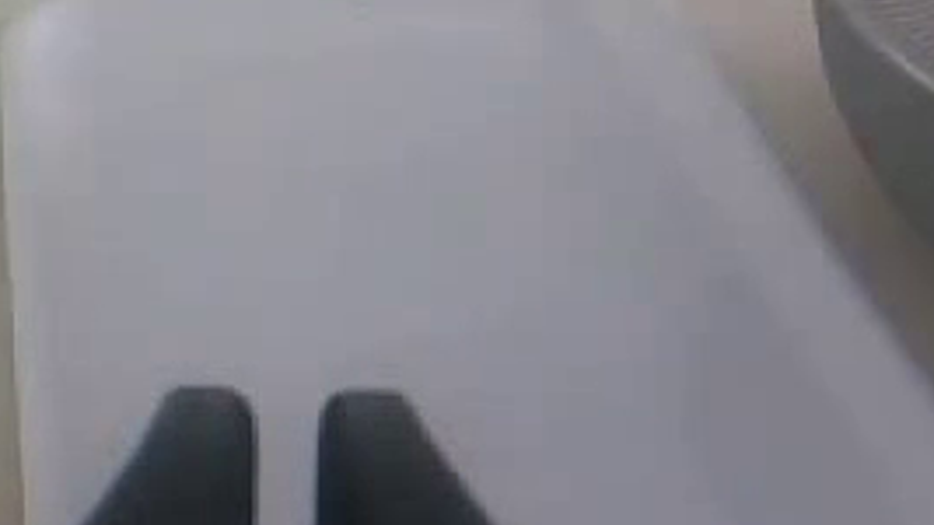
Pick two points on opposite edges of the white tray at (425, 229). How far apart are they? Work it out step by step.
True span ≈ 19.8 cm
Edges: (17, 410), (867, 301)
Span in pixels = √((867 − 17)² + (410 − 301)²) = 857 px
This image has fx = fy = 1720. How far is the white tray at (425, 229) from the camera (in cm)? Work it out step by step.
Distance = focal length × true span / span in pixels = 1720 × 19.8 / 857 = 39.7 cm
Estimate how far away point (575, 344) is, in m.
0.392
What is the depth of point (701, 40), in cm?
50.5
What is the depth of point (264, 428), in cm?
36.8
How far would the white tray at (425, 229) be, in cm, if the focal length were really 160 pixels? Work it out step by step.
Distance = focal length × true span / span in pixels = 160 × 19.8 / 857 = 3.7 cm
